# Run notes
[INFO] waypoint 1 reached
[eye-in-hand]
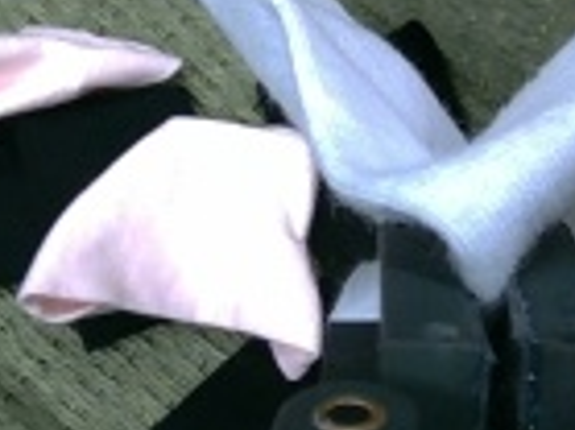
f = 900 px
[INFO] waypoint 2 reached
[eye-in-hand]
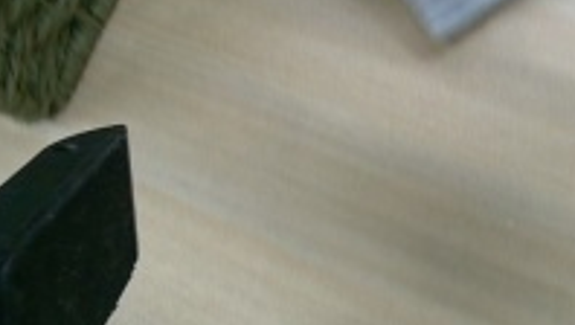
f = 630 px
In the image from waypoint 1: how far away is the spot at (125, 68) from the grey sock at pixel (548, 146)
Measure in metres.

The straight-line distance between the grey sock at pixel (548, 146) and the spot at (125, 68) is 0.280 m.

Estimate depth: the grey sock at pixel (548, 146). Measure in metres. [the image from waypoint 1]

The distance between the lens and the grey sock at pixel (548, 146) is 0.092 m.

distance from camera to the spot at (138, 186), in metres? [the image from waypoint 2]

Looking through the camera, the spot at (138, 186) is about 0.167 m away.

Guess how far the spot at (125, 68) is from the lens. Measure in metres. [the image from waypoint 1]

The depth of the spot at (125, 68) is 0.353 m.

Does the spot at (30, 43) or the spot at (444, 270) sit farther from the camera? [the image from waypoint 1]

Comparing how far the spot at (30, 43) and the spot at (444, 270) are from the camera, the farther is the spot at (30, 43).

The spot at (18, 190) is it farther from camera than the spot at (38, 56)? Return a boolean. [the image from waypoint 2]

false

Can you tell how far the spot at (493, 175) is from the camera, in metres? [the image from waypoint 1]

Judging by eye, the spot at (493, 175) is 0.091 m from the camera.

